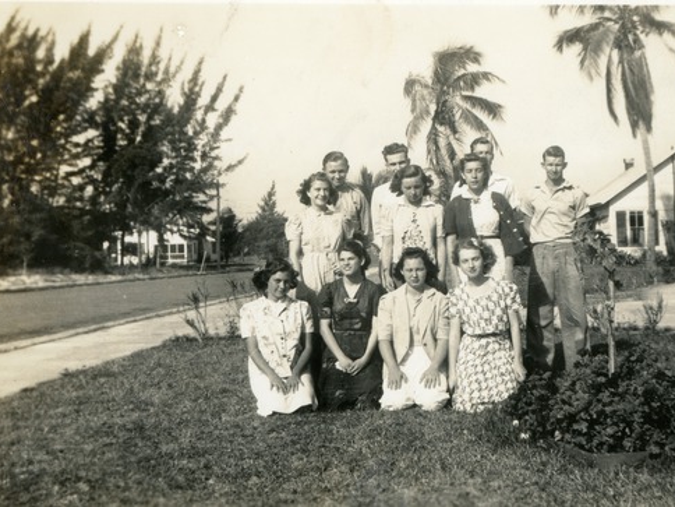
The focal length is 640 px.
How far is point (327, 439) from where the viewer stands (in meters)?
3.80

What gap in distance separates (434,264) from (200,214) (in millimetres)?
2770

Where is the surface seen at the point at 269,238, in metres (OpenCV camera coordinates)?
(-0.67, -0.15, 6.47)

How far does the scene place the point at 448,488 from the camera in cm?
311

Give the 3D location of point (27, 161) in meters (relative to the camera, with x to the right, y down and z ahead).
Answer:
(-2.38, -0.71, 5.08)

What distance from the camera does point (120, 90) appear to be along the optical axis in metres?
5.30

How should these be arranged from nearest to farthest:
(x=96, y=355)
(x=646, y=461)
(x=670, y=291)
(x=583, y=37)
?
(x=646, y=461)
(x=583, y=37)
(x=96, y=355)
(x=670, y=291)

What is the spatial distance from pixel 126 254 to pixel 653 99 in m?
5.20

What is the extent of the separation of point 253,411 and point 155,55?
2.76m

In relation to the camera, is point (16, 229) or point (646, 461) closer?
point (646, 461)

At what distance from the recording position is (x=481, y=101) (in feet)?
17.7

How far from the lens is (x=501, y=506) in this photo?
2972 millimetres

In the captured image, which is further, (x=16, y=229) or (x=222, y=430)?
(x=16, y=229)

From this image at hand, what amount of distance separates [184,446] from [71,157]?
2689 mm

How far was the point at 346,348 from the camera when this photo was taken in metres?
4.66

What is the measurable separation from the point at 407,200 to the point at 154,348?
395 centimetres

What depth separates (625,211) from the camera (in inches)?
535

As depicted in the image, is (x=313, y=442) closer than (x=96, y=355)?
Yes

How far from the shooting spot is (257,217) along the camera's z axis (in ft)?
22.0

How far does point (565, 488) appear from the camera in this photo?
303 cm

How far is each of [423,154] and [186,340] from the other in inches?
160

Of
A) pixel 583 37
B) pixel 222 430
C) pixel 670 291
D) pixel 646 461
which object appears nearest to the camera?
pixel 646 461

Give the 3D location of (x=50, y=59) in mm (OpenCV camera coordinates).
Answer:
(-2087, -1415, 4811)
